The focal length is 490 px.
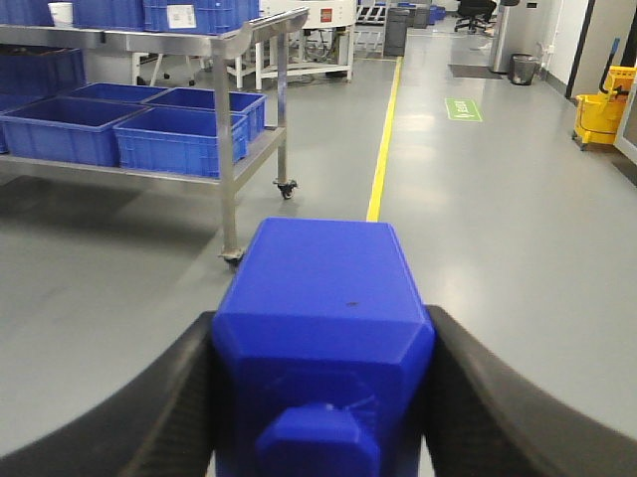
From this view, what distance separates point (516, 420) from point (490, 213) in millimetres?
2574

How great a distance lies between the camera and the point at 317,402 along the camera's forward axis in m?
0.090

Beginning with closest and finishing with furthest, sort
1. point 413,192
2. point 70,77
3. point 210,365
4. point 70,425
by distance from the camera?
point 70,425 < point 210,365 < point 70,77 < point 413,192

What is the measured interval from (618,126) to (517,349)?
7.673ft

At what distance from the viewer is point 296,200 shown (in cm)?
254.1

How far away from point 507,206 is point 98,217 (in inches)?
79.60

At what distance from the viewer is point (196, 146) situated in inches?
68.49

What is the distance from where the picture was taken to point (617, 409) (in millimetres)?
1401

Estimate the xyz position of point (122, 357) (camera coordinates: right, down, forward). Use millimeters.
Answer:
(-593, 409, 1505)

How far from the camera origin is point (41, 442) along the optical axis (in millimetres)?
69

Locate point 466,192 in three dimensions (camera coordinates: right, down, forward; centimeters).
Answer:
(81.1, -16.8, 271.6)

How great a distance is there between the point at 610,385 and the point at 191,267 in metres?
1.480

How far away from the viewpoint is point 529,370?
1525mm

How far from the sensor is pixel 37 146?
6.184ft

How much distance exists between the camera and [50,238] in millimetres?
2108

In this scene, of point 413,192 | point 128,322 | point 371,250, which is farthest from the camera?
point 413,192

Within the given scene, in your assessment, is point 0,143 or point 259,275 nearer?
point 259,275

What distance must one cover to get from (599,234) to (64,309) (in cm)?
230.2

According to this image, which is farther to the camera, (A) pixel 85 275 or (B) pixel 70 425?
(A) pixel 85 275

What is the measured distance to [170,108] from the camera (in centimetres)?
202.6

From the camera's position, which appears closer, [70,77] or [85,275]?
[85,275]

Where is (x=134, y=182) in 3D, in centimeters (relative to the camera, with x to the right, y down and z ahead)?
(-65.7, -14.5, 177.1)

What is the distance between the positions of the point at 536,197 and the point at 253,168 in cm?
163.0
